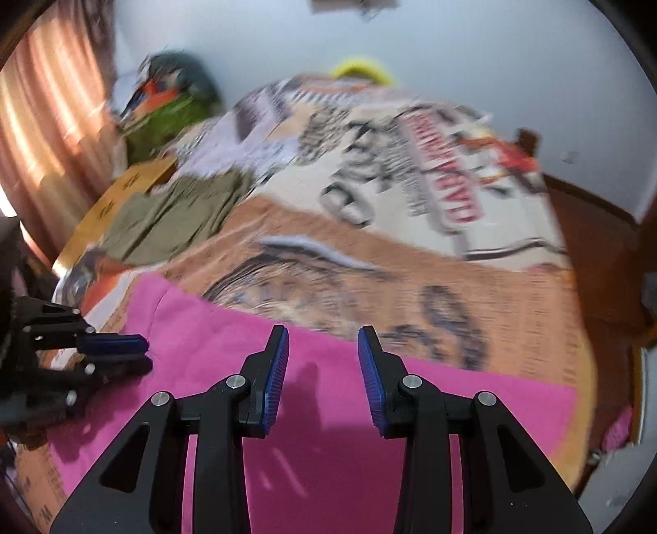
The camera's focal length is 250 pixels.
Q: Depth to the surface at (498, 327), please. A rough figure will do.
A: 15 cm
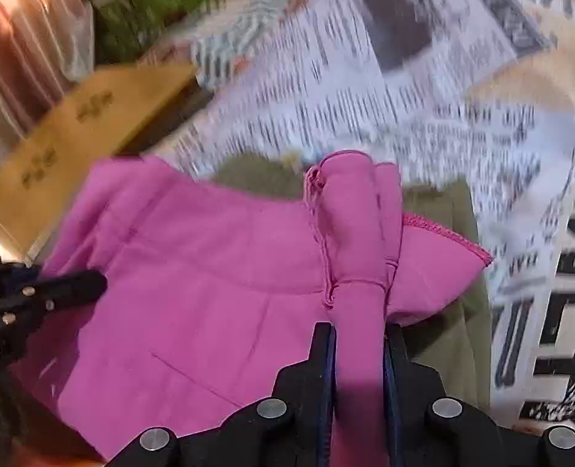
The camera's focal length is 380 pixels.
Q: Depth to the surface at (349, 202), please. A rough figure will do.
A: 14 cm
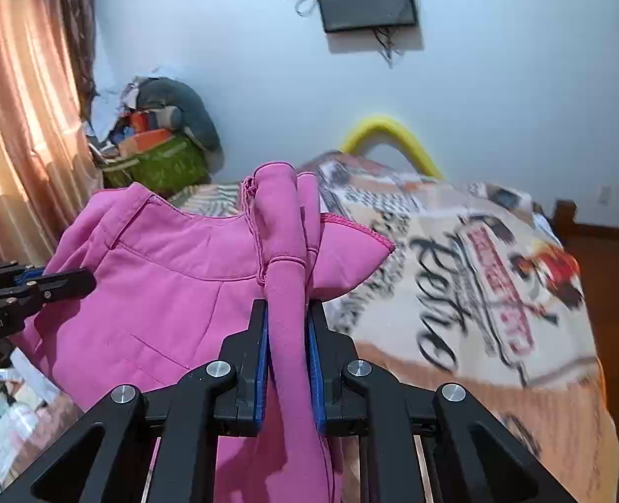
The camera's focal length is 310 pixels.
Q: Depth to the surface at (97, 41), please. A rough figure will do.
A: 137 cm
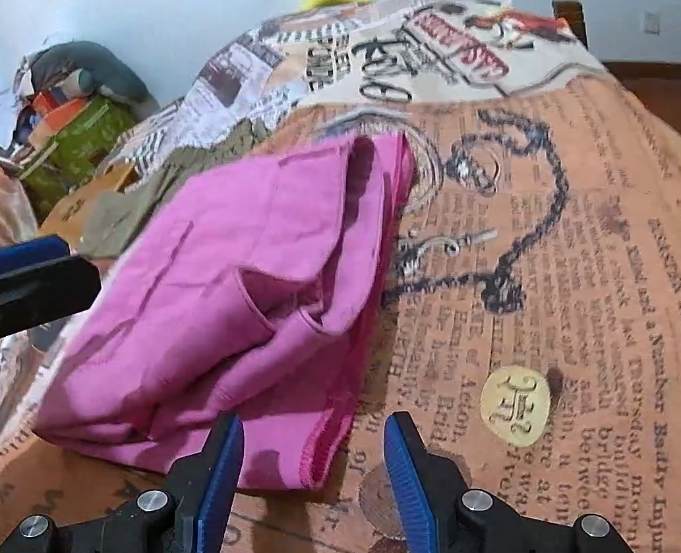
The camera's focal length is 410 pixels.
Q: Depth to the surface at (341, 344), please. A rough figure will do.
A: 17 cm
